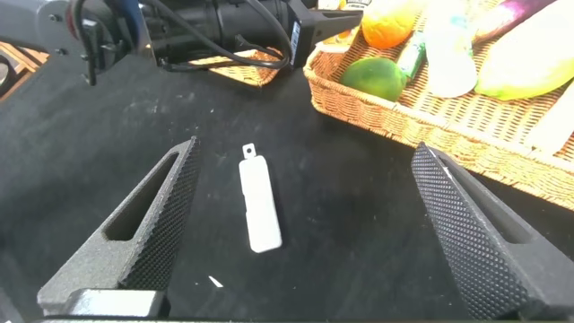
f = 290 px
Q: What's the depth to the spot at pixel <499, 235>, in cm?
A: The depth is 8.0 centimeters.
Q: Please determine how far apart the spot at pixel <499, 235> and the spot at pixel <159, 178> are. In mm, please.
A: Close to 107 millimeters.
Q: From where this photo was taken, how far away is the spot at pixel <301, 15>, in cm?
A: 24.6 centimeters from the camera.
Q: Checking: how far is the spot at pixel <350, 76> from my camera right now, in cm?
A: Estimated at 36.1 centimeters.
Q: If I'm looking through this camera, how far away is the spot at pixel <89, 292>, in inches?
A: It's about 2.5 inches away.
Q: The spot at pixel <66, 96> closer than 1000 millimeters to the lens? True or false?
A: True.
